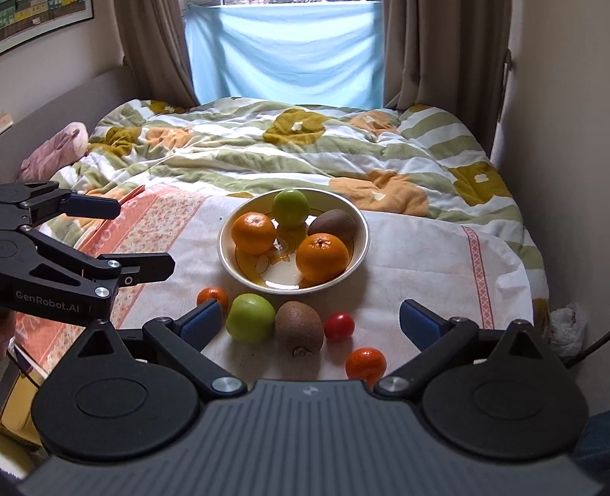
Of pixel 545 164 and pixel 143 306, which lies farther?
pixel 545 164

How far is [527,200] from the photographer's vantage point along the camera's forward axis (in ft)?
2.92

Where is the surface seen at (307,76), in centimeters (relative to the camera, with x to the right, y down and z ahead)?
(-0.8, -89.0, 141.3)

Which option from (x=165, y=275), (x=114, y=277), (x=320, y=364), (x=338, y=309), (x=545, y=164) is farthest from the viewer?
(x=545, y=164)

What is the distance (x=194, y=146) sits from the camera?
3.435 feet

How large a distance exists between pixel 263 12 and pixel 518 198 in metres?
1.57

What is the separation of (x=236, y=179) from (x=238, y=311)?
684 millimetres

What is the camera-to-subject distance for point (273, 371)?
268mm

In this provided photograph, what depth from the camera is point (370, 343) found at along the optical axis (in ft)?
0.94

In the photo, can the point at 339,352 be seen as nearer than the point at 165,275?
No

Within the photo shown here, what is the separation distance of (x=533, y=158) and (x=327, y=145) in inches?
32.50

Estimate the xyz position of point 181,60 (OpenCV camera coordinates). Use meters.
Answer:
(-0.750, -1.032, 1.312)

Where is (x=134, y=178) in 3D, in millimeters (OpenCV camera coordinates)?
(-675, -224, 938)

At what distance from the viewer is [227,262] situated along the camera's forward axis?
1.101 ft

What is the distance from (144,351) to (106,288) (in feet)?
0.17

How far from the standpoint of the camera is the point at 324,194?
43.4 cm

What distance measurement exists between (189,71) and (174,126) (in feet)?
1.79

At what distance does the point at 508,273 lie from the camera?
0.33 m

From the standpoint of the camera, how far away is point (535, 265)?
0.52 m

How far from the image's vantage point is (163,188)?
0.56 meters

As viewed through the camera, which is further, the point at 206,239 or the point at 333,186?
the point at 333,186

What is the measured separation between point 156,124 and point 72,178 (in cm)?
51.4

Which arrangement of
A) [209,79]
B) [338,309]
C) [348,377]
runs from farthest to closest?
[209,79] > [338,309] > [348,377]
